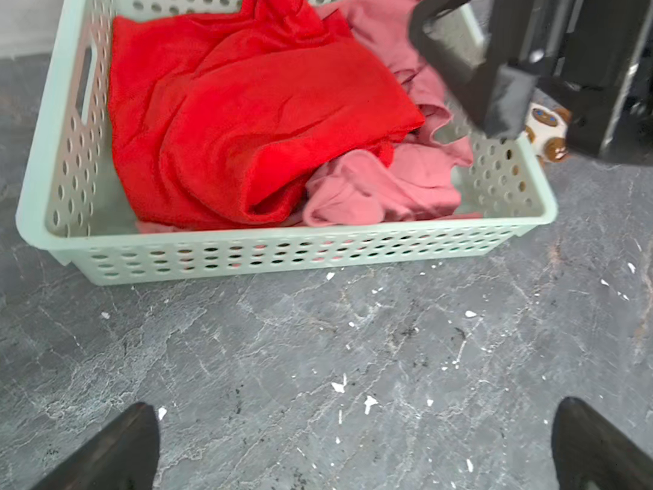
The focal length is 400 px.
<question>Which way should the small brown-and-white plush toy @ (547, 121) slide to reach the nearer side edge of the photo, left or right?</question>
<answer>Right</answer>
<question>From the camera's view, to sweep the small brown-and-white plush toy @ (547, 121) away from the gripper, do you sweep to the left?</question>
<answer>No</answer>
